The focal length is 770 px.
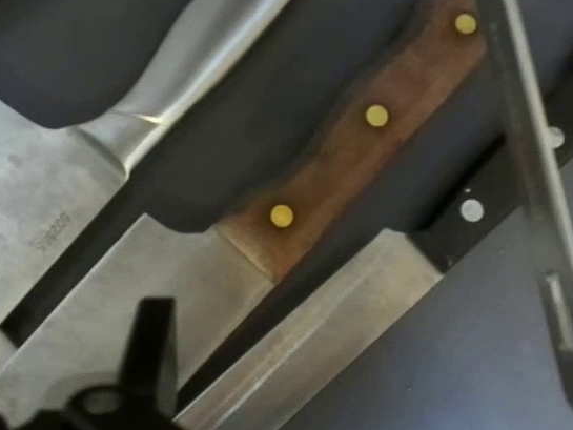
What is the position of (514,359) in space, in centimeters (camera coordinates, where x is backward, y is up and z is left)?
(-25.0, -4.6, -7.2)

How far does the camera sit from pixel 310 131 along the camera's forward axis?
25.5cm

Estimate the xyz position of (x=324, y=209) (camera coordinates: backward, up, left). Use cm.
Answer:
(-23.4, 0.2, -1.1)

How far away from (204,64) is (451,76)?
0.259 feet

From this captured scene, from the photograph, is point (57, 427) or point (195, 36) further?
point (195, 36)

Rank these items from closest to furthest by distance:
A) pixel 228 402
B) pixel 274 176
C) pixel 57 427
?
pixel 57 427
pixel 228 402
pixel 274 176

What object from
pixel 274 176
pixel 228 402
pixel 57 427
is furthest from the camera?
pixel 274 176

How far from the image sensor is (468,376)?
0.811 ft

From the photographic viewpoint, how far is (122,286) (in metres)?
0.229

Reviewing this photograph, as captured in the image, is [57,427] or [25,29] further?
[25,29]

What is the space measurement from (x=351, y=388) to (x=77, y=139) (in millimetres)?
115

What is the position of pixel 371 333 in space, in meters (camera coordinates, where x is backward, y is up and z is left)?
(-0.238, -0.037, -0.026)

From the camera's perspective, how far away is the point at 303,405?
231 mm

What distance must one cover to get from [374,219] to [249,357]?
0.060 meters

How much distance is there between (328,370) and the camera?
23.4 centimetres

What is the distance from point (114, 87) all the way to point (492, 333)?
5.72 inches

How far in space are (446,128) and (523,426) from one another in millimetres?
98

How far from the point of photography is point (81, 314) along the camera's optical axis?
0.738ft

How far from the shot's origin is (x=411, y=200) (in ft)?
0.830

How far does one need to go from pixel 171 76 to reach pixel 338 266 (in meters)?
0.079

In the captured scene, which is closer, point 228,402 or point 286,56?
point 228,402

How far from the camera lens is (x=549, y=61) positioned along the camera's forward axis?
27.6 centimetres

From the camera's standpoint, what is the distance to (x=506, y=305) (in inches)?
9.97
